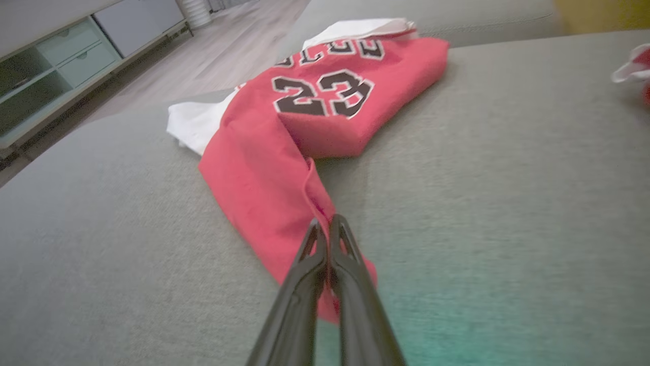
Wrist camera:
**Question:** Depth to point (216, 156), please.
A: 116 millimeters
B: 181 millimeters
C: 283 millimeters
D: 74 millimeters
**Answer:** B

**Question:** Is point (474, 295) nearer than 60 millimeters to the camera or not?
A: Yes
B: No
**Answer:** B

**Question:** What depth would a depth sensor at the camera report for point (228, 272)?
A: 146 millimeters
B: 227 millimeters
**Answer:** A

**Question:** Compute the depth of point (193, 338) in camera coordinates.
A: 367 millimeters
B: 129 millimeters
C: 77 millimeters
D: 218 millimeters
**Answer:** B

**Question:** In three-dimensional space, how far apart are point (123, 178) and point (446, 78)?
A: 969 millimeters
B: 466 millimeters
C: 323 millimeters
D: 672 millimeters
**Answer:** C

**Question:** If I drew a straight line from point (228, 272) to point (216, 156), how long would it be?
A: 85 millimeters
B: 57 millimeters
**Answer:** A

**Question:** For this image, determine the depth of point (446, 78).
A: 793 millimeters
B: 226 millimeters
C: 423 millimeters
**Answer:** B

